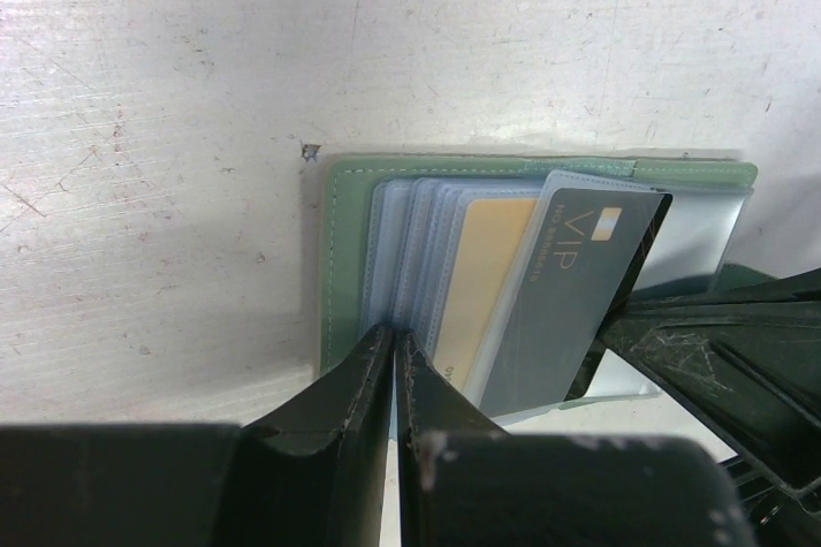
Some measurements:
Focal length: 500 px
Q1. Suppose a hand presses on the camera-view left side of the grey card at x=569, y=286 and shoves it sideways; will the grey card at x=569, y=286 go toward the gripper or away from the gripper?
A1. away from the gripper

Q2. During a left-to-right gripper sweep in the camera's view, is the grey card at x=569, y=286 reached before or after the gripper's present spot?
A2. after

